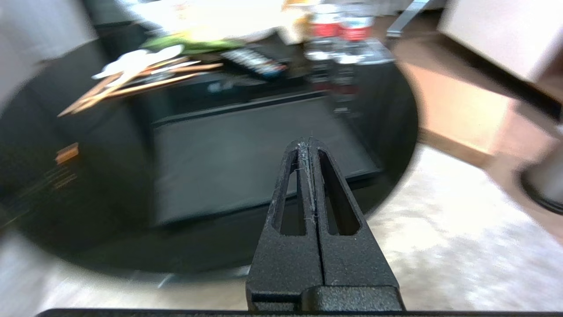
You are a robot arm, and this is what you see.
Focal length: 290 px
Between point <438, 134> and point <367, 106>, the lens is nearest to point <367, 106>.
The distance separating point <433, 153> and point <224, 152> is roughly 0.933 m.
The range from the camera to point <327, 135> is 0.550 m.
Point <224, 152> lies at roughly 0.529 m from the camera.
The distance separating point <438, 134> and point <327, 135> is roughly 0.783 m.
Of point <271, 42> and point <433, 153>, the camera is farther from point <433, 153>.
The photo places point <306, 59> at a depth of 0.765 m.
